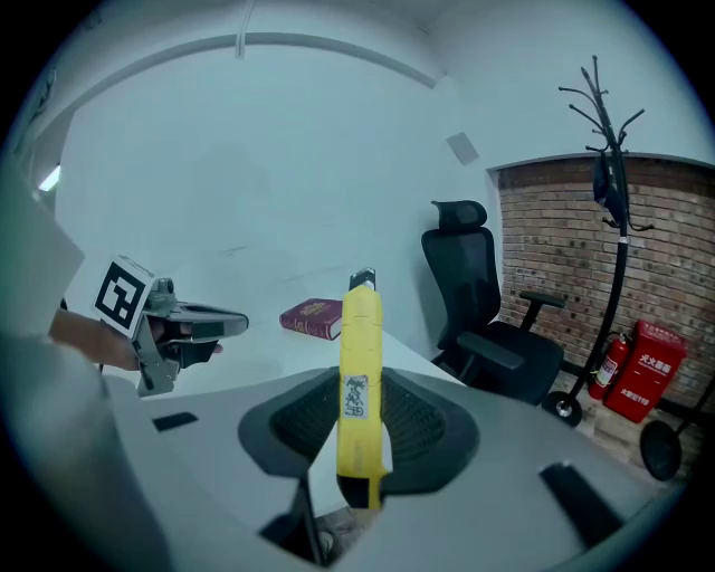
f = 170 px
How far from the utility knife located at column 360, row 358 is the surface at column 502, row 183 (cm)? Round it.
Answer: 161 centimetres.
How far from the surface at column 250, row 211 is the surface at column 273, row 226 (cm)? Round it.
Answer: 10 centimetres.
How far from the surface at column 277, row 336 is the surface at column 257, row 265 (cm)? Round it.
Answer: 27 centimetres.
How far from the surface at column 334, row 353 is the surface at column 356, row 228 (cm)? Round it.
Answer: 54 centimetres.
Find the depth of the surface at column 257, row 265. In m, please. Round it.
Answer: 0.57 metres.
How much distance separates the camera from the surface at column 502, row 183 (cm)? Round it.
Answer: 95 centimetres.
